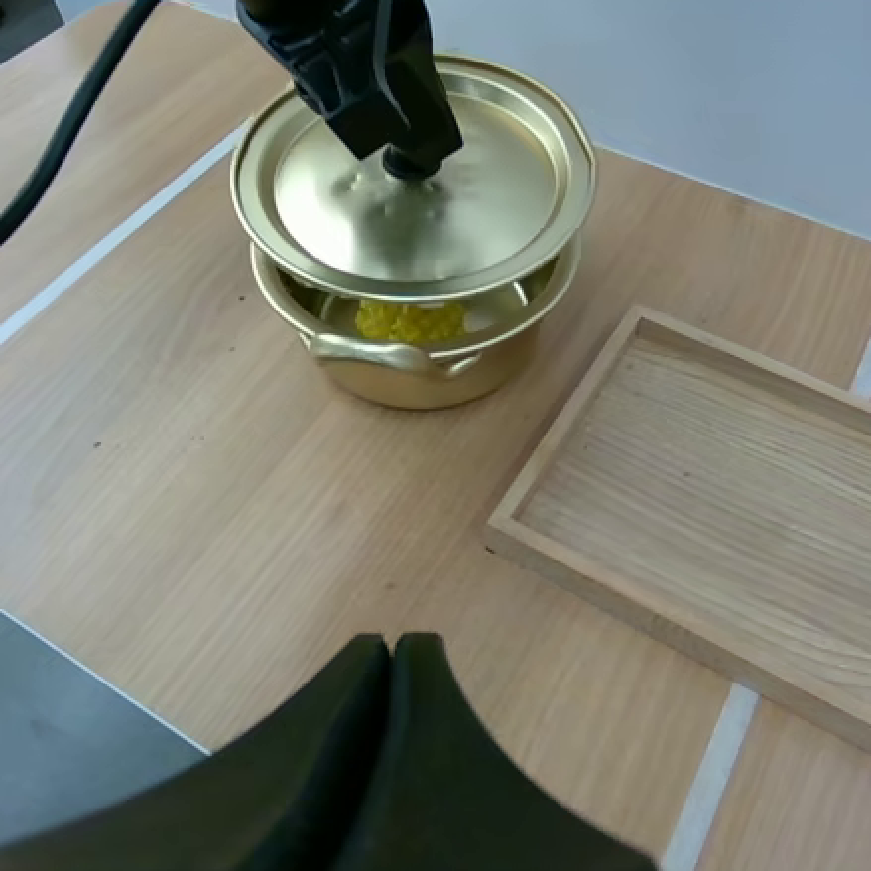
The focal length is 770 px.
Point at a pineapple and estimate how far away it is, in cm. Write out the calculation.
Position in the image: (401, 324)
Endpoints: (355, 322), (465, 325)
Apparent span = √((465 − 355)² + (325 − 322)²) = 110 px
Actual span ≈ 5.3 cm
Depth = focal length × actual span / apparent span = 770 × 5.3 / 110 = 37.1 cm
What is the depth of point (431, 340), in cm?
35.0
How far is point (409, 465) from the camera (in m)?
0.394
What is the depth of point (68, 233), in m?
0.489
